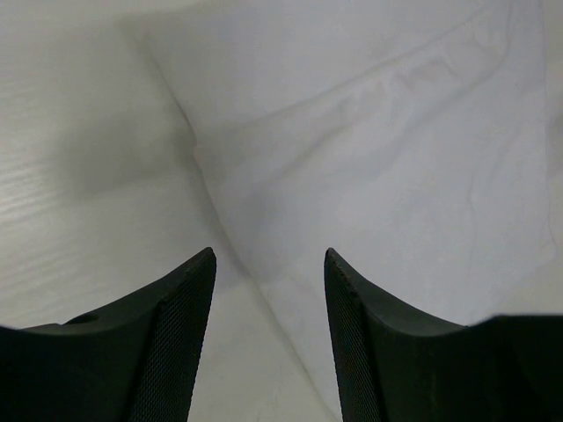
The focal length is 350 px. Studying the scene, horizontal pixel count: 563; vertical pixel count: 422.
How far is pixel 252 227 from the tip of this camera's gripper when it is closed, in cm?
7.7

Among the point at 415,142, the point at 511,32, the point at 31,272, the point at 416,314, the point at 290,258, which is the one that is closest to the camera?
the point at 416,314

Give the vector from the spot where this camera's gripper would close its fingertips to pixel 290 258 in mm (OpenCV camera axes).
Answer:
(12, 15, 93)

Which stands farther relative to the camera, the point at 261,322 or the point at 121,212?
the point at 261,322

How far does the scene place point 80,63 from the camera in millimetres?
166

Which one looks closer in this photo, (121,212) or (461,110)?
(121,212)

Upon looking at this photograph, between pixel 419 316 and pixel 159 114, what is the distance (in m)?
0.165

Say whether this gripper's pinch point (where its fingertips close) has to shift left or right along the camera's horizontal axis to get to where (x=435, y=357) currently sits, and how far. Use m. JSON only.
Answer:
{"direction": "right", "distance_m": 0.027}

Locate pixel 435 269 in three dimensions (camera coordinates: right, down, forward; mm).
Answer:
(140, 50, 313)

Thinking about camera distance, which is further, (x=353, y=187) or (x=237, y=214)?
(x=353, y=187)

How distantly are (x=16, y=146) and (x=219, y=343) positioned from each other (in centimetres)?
16.2

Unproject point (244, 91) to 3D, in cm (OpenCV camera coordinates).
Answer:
(-2.2, -7.2, 20.4)

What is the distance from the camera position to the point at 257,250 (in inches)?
9.06

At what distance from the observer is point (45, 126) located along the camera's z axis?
16.5 centimetres

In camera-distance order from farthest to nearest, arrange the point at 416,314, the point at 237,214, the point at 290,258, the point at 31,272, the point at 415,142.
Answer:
the point at 415,142, the point at 290,258, the point at 237,214, the point at 31,272, the point at 416,314

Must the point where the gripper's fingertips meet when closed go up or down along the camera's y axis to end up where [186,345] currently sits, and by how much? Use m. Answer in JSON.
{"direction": "down", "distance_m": 0.022}

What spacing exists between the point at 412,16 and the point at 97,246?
25.6 cm

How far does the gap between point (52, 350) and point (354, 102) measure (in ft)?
0.753

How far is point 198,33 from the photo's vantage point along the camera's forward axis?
18.6 cm

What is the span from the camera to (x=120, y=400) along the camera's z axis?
66 mm

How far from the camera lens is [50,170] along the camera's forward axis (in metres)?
0.170

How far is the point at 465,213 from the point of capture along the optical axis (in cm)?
31.4

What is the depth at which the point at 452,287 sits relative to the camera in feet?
1.085

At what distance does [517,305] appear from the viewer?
393mm

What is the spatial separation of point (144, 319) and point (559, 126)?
1.437ft

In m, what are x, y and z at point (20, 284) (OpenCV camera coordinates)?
(-0.133, 0.036, 0.175)

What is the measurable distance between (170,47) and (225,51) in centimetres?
3.0
